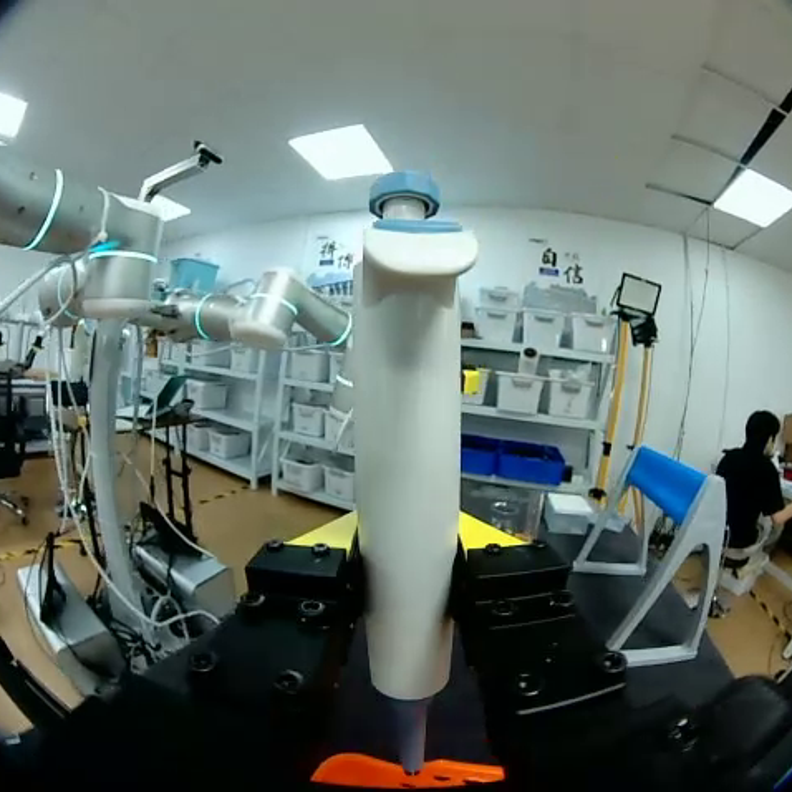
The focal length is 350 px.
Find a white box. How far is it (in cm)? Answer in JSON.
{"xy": [519, 390], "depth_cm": 200.0}
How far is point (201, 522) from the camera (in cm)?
186.9
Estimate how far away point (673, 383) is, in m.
2.180
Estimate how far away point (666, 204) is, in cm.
184.5
